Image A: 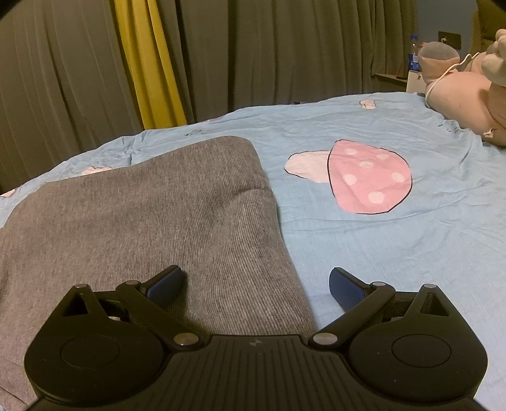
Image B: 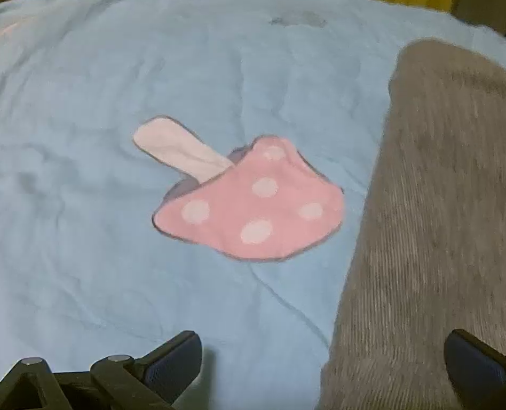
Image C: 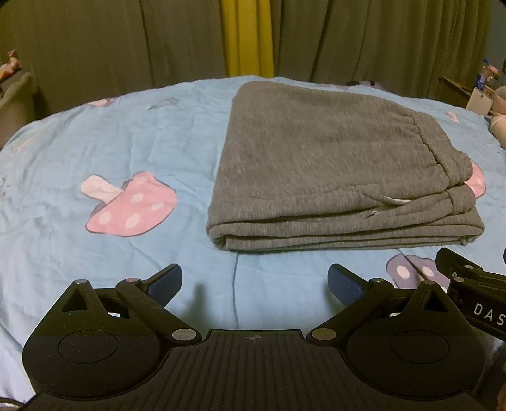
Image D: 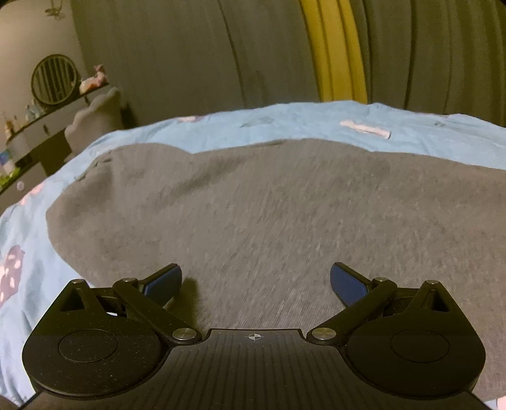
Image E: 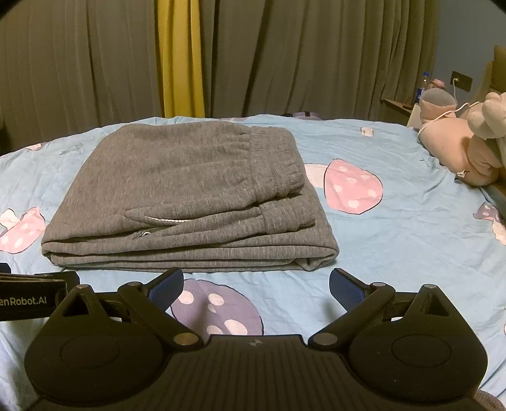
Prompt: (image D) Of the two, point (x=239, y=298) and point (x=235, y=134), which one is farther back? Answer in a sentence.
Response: Point (x=235, y=134) is the more distant one.

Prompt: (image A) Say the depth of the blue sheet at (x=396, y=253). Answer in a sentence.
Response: The depth is 5.8 inches.

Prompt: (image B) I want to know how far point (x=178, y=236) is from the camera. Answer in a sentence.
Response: The depth is 8.1 inches.

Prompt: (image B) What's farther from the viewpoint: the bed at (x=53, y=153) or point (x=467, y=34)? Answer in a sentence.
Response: The more distant is point (x=467, y=34).

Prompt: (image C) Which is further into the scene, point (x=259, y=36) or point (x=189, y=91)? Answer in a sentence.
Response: Point (x=259, y=36) is farther.

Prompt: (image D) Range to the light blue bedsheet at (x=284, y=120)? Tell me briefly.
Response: Roughly 14.9 inches.

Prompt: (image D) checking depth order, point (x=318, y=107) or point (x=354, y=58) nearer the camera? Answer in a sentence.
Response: That would be point (x=318, y=107).

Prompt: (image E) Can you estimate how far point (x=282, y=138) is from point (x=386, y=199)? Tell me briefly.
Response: Somewhere around 6.8 inches.

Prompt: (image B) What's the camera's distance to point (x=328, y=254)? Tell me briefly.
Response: Approximately 7.8 inches.

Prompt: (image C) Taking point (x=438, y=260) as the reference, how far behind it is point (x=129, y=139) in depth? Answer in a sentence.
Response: I'd say 7.5 inches.

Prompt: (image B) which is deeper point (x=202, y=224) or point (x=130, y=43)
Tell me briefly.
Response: Looks like point (x=130, y=43).

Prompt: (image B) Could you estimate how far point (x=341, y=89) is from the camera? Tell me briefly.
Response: Maybe 11.8 inches.

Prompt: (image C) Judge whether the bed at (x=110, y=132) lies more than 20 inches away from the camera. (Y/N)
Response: N

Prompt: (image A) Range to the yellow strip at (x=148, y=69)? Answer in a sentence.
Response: I'd say 31.1 inches.

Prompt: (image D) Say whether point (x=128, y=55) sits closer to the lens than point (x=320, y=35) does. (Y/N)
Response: N

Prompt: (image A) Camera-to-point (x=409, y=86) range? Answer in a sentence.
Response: Point (x=409, y=86) sits about 26.8 inches away.

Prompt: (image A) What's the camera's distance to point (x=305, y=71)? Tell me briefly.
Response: Around 37.6 inches.

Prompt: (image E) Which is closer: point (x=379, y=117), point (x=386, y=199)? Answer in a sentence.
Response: Point (x=386, y=199) sits closer.

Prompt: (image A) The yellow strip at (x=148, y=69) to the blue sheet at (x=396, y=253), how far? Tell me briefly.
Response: Estimated: 42.6 inches.

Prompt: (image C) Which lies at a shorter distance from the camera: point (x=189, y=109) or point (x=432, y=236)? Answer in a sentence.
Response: The closer one is point (x=432, y=236).

